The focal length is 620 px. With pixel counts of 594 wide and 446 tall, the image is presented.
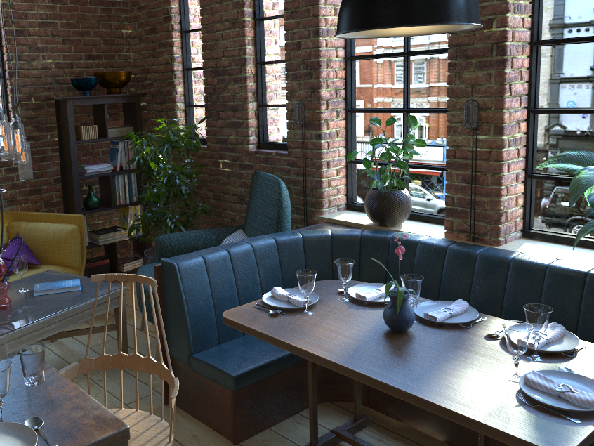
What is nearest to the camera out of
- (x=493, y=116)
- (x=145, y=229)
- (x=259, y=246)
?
(x=493, y=116)

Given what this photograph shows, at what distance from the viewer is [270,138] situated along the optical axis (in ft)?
15.1

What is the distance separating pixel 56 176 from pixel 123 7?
1.65 m

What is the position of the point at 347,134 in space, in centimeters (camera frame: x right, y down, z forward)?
(34, -60, 421)

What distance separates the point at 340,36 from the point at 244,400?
5.68ft

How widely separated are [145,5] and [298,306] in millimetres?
3469

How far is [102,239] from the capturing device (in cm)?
518

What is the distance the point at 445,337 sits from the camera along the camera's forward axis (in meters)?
2.59

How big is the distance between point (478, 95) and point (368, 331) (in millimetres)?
1394

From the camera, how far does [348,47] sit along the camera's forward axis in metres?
4.09

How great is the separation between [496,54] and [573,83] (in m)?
0.41

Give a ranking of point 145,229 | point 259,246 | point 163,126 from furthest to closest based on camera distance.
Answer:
point 145,229 → point 163,126 → point 259,246

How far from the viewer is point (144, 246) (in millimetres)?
5533

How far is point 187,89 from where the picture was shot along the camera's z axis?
518 centimetres

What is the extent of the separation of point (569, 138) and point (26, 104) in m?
3.98

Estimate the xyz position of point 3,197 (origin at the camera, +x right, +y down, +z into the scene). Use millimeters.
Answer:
(-2404, -209, 4856)

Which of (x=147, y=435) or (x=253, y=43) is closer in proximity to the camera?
(x=147, y=435)

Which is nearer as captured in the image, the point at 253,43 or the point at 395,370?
the point at 395,370

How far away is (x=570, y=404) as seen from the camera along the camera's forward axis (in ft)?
6.80

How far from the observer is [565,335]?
2580 millimetres

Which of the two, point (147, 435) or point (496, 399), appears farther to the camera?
point (147, 435)

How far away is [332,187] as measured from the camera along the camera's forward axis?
4.21 meters

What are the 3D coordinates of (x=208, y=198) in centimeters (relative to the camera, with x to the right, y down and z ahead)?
(-73, -20, 503)
